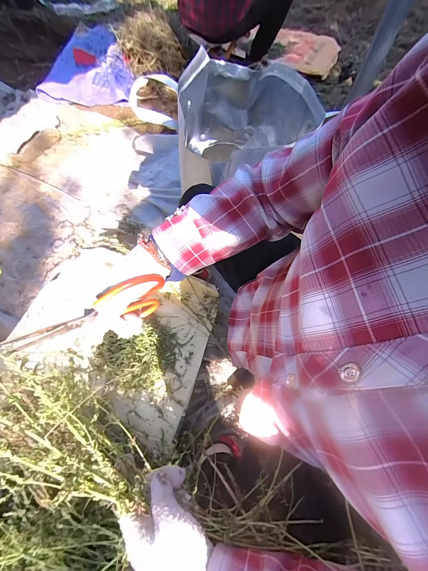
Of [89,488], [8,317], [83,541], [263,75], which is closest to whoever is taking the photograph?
[89,488]

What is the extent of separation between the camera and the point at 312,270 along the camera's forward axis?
198 millimetres

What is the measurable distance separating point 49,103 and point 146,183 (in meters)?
0.75

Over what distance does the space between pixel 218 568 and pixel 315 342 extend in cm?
24.4

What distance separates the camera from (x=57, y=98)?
1.25 metres

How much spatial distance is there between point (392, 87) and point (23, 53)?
84.54 inches

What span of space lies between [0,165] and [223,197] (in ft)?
4.42

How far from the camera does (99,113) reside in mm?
1212

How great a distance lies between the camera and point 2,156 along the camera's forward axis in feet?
3.68

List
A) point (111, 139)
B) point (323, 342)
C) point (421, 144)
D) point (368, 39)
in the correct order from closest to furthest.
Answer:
point (421, 144)
point (323, 342)
point (111, 139)
point (368, 39)

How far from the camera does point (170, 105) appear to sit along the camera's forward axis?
4.548 feet

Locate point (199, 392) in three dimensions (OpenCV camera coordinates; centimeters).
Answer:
(-4.2, 31.5, 69.9)

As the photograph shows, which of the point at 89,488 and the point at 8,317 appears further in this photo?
the point at 8,317

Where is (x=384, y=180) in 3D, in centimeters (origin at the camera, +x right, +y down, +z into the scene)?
(11.4, -7.0, 15.9)

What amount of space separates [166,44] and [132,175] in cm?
75.6

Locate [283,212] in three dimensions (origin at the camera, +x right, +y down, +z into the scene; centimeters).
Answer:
(8.9, -9.4, 30.3)

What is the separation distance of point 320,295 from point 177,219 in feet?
0.71

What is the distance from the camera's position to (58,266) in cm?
91.4

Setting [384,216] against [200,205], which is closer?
[384,216]

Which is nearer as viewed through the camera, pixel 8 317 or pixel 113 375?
pixel 113 375

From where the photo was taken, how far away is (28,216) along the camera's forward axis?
980mm

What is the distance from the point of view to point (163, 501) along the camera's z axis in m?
0.26

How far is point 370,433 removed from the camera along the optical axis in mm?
164
